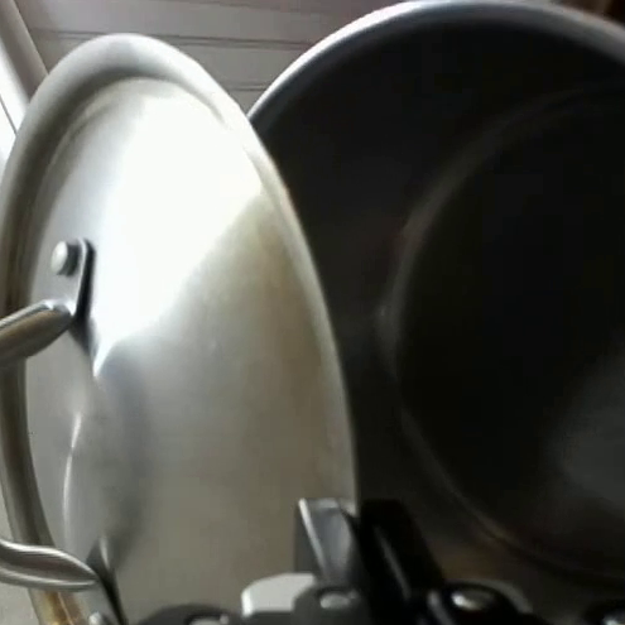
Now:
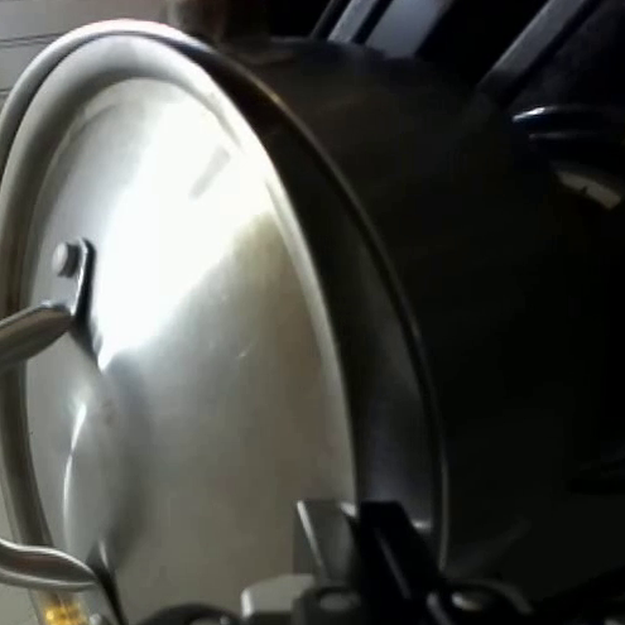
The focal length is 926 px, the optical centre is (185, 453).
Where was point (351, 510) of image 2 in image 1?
on the gripper
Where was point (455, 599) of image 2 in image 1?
on the gripper
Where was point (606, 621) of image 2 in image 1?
on the gripper
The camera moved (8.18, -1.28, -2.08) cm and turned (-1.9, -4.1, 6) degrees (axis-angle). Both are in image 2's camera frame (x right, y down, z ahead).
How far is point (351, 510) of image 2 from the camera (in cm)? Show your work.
Match in image 1: it moves with the camera, so can't triangulate
Depth by eye ≈ 16.3 cm
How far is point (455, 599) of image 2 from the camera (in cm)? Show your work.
Match in image 1: it moves with the camera, so can't triangulate
Depth by eye ≈ 12.8 cm
